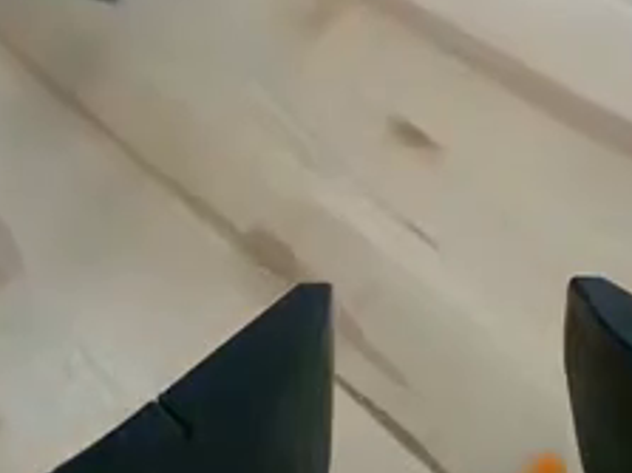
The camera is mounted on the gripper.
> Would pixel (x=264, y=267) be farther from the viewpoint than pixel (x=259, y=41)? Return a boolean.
False
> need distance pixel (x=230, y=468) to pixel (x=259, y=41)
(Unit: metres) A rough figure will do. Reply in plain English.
Just about 0.34 metres.
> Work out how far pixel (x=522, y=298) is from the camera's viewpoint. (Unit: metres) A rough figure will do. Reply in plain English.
Maybe 0.29 metres.
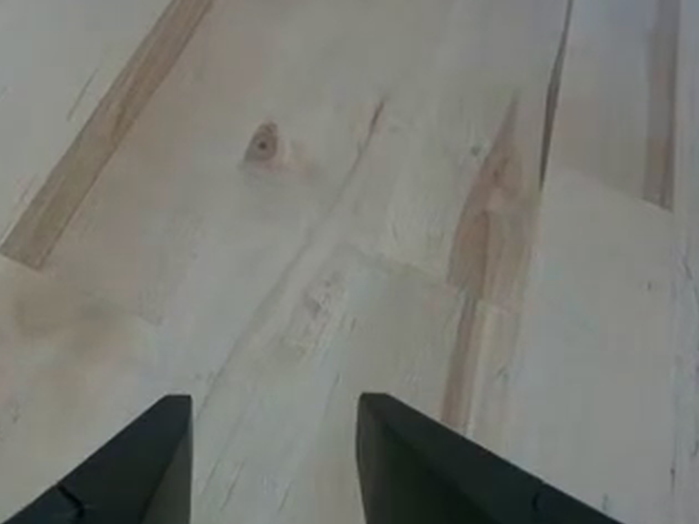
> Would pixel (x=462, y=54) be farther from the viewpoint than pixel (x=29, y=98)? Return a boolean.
True
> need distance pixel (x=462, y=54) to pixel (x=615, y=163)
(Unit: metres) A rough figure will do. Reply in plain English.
Just about 0.06 metres.
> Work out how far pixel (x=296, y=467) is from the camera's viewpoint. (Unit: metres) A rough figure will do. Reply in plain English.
Maybe 0.16 metres.
